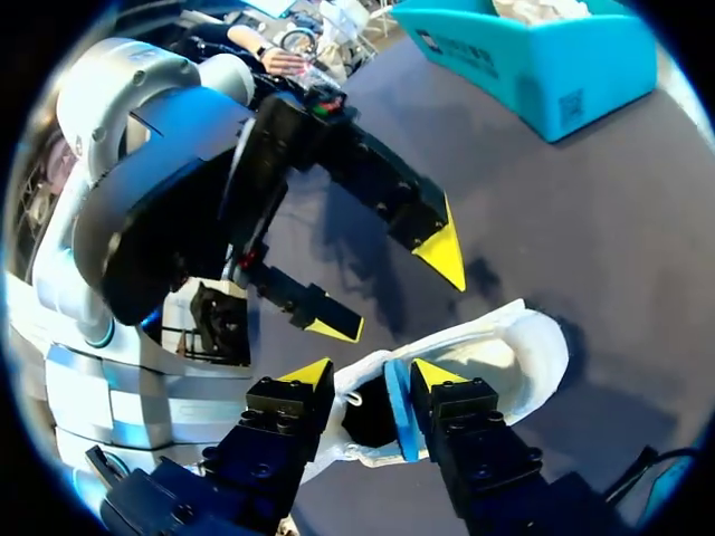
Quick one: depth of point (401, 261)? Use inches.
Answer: approx. 10.6 inches
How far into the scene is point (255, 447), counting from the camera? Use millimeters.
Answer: approx. 50 millimeters
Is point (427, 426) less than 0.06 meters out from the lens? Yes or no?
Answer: no
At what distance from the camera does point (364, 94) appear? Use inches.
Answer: approx. 16.6 inches
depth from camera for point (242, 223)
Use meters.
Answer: approx. 0.099 meters
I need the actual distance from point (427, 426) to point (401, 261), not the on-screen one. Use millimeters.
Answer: approx. 203 millimeters
